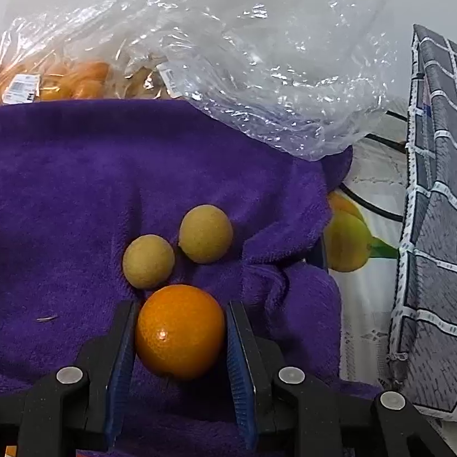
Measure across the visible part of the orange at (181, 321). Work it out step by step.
Physical size ≈ 3.1 cm
Edges: (172, 377), (188, 285)
Size in pixels = √((188 - 172)² + (377 - 285)²) = 93 px
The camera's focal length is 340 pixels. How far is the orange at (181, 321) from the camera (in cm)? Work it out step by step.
Depth = focal length · physical size / size in pixels = 340 · 3.1 / 93 = 11.3 cm
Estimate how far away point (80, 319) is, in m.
0.150
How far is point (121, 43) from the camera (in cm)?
30.6
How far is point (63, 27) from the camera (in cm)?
31.4
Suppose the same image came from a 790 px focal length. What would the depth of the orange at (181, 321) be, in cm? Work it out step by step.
Depth = focal length · physical size / size in pixels = 790 · 3.1 / 93 = 26.3 cm
